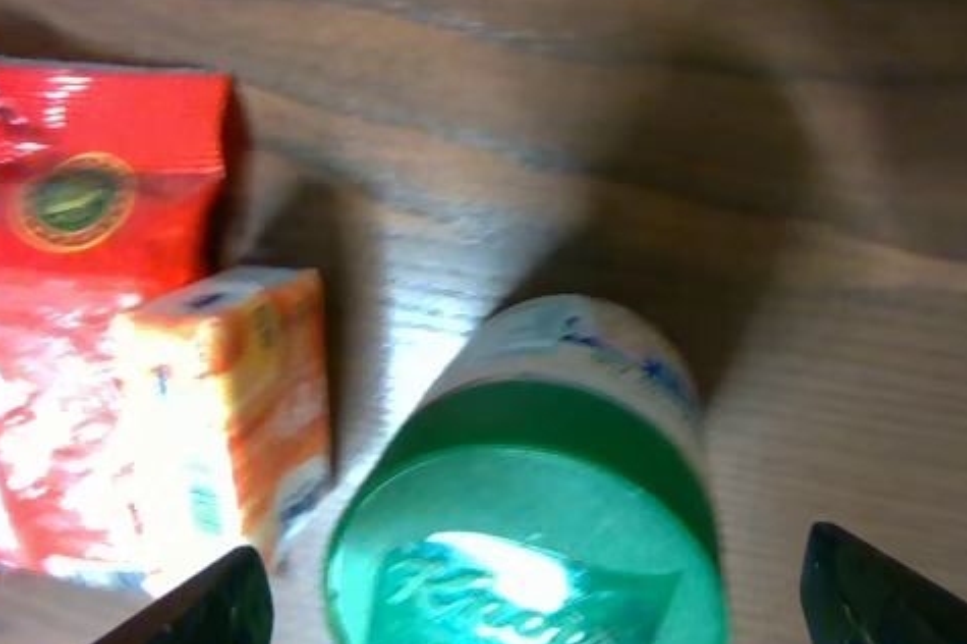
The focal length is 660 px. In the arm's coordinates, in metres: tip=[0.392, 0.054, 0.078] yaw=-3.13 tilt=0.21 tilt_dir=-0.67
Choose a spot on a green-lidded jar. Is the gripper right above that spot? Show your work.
Green-lidded jar: at (528, 606)
Where the gripper would land: (527, 559)
Offset right in the image ≈ 0.000 m
Offset up in the image ≈ -0.008 m
Image right, in the arm's axes = (cos(yaw), sin(yaw)) = (cos(-3.13), sin(-3.13)) = (-1.000, -0.012)
Image up, in the arm's axes = (-sin(yaw), cos(yaw)) = (0.012, -1.000)
Move = offset right × image right + offset up × image up = 0.000 × (-1.000, -0.012) + (-0.008) × (0.012, -1.000) = (0.000, 0.008) m
Goal = tip + move = (0.392, 0.054) + (0.000, 0.008) = (0.392, 0.062) m
Length of the move = √(0.000² + 0.008²) = 0.008 m
Lined up (within 0.02 m)? 0.008 < 0.02, so yes
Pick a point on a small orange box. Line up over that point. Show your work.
Small orange box: at (220, 345)
Where the gripper would land: (527, 559)
Offset right in the image ≈ -0.072 m
Offset up in the image ≈ 0.022 m
Image right, in the arm's axes = (cos(yaw), sin(yaw)) = (cos(-3.13), sin(-3.13)) = (-1.000, -0.012)
Image up, in the arm's axes = (-sin(yaw), cos(yaw)) = (0.012, -1.000)
Move = offset right × image right + offset up × image up = -0.072 × (-1.000, -0.012) + 0.022 × (0.012, -1.000) = (0.072, -0.021) m
Goal = tip + move = (0.392, 0.054) + (0.072, -0.021) = (0.464, 0.033) m
Length of the move = √(0.072² + (-0.021)²) = 0.075 m
Already lined up (within 0.02 m)? 0.075 ≥ 0.02, so no
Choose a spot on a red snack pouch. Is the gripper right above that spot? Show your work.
Red snack pouch: at (70, 149)
Where the gripper would land: (527, 559)
Offset right in the image ≈ -0.131 m
Offset up in the image ≈ 0.062 m
Image right, in the arm's axes = (cos(yaw), sin(yaw)) = (cos(-3.13), sin(-3.13)) = (-1.000, -0.012)
Image up, in the arm's axes = (-sin(yaw), cos(yaw)) = (0.012, -1.000)
Move = offset right × image right + offset up × image up = -0.131 × (-1.000, -0.012) + 0.062 × (0.012, -1.000) = (0.132, -0.060) m
Goal = tip + move = (0.392, 0.054) + (0.132, -0.060) = (0.524, -0.006) m
Length of the move = √(0.132² + (-0.060)²) = 0.145 m
Lined up (within 0.02 m)? 0.145 ≥ 0.02, so no
